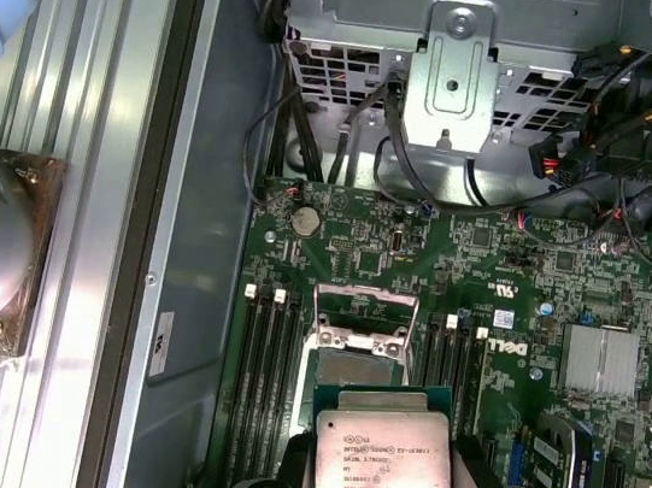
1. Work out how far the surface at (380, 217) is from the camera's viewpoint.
~33.9 centimeters
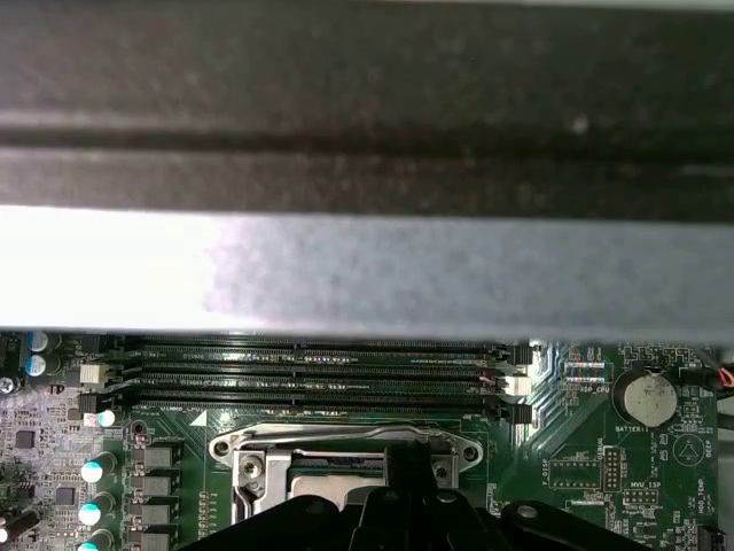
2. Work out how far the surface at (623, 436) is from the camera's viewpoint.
~17.3 centimeters
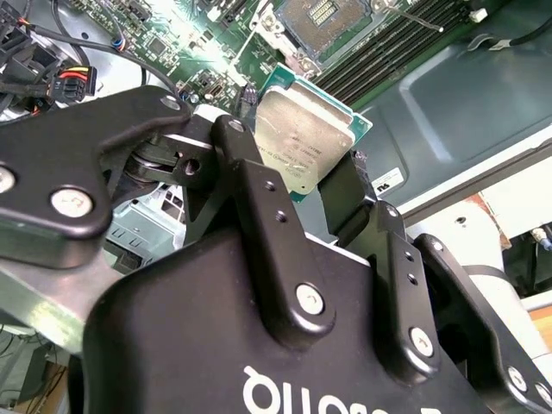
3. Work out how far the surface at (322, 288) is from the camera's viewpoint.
~7.2 centimeters
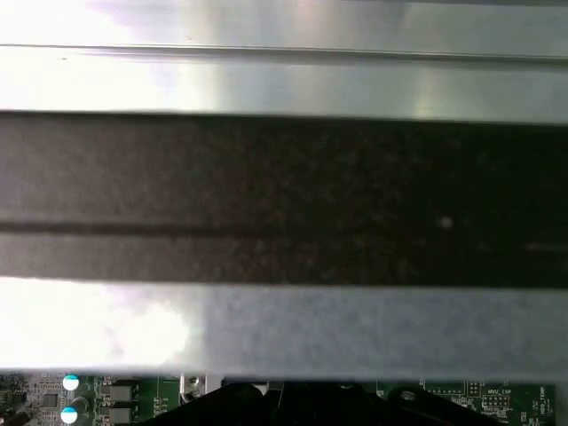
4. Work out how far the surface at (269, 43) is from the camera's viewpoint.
~19.8 centimeters
